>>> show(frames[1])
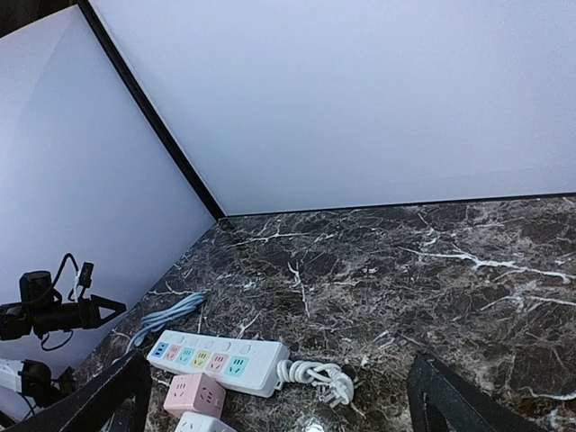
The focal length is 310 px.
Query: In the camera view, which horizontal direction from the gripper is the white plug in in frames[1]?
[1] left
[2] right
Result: 1
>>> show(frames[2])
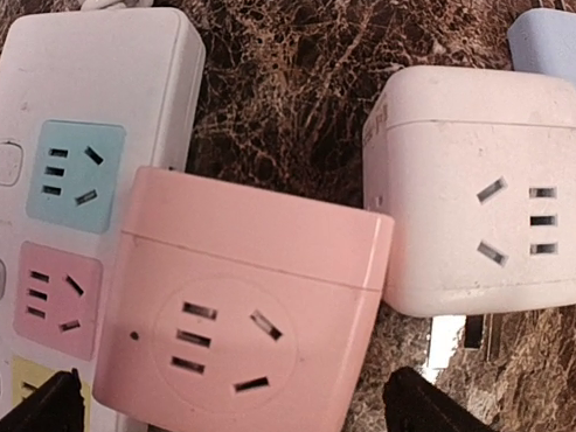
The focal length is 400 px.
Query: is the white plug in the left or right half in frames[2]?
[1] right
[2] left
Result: 1
